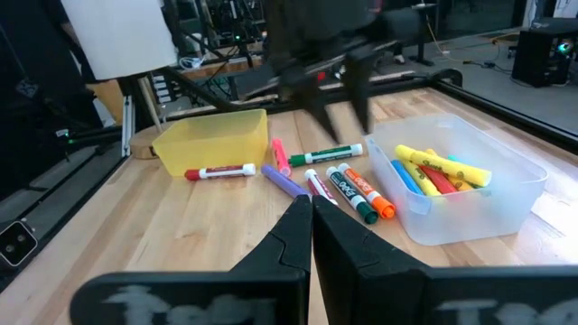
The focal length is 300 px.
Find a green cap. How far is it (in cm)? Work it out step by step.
Position in the image: (368, 213)
Opposite edges: (358, 204), (375, 221)
Apparent size = √((375 − 358)² + (221 − 204)²) = 24 px
Real size ≈ 2.7 cm
Depth = focal length × real size / apparent size = 300 × 2.7 / 24 = 33.8 cm
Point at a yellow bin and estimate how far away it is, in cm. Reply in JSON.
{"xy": [218, 140], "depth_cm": 47.5}
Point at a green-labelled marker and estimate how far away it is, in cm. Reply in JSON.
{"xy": [346, 189], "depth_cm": 37.4}
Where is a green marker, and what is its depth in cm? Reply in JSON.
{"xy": [352, 150], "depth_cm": 47.6}
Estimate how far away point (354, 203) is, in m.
0.348
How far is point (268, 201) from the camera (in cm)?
40.6
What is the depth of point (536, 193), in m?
0.257
